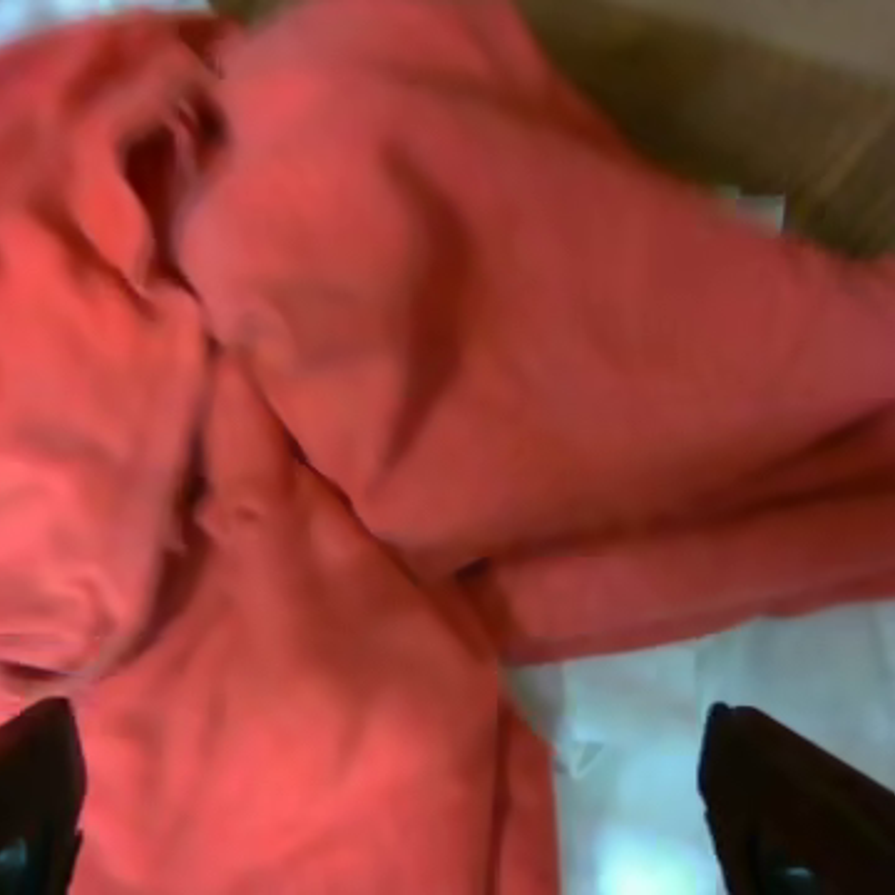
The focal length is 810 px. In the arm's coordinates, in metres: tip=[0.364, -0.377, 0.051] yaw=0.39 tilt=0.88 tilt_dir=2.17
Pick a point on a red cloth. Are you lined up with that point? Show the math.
Red cloth: at (607, 399)
Where the gripper would land, going straight down: (469, 761)
Offset right in the picture ≈ 0.028 m
Offset up in the picture ≈ 0.051 m
Picture right, in the arm's axes = (cos(yaw), sin(yaw)) = (cos(0.39), sin(0.39)) = (0.925, 0.380)
Picture up, in the arm's axes = (-sin(yaw), cos(yaw)) = (-0.380, 0.925)
Move = offset right · picture right + offset up · picture up = 0.028 · (0.925, 0.380) + 0.051 · (-0.380, 0.925) = (0.007, 0.058) m
New position = tip + move = (0.364, -0.377) + (0.007, 0.058) = (0.371, -0.319) m
Distance to move = √(0.007² + 0.058²) = 0.058 m
Lined up (within 0.02 m)? 0.058 ≥ 0.02, so no
